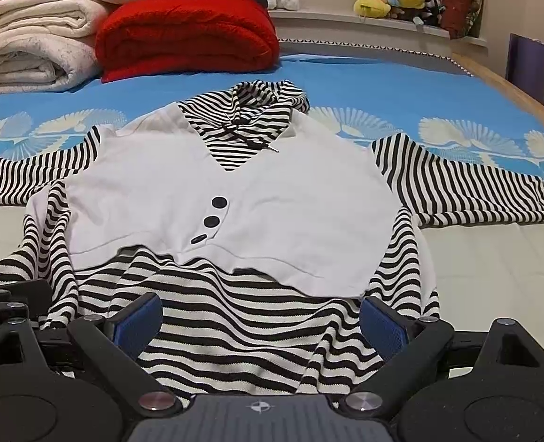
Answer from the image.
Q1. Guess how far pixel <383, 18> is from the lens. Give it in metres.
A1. Roughly 1.31 m.

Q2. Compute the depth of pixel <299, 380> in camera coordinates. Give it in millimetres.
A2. The depth is 266 mm.

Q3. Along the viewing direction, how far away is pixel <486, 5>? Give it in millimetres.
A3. 1147 mm from the camera.

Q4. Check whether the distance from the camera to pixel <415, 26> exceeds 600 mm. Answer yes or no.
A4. yes

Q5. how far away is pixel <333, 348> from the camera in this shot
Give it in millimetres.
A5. I'd estimate 286 mm.

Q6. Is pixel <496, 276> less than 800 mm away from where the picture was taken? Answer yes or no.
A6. yes

